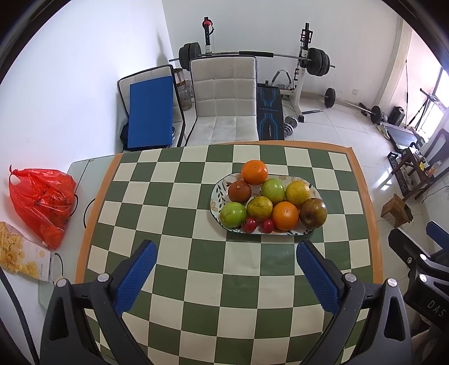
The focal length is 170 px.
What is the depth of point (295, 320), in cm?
27.7
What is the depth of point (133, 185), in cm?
48.4
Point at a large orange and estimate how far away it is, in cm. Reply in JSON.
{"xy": [286, 214], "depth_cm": 34.9}
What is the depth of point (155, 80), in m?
0.823
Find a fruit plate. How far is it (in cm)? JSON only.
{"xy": [219, 196], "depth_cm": 42.5}
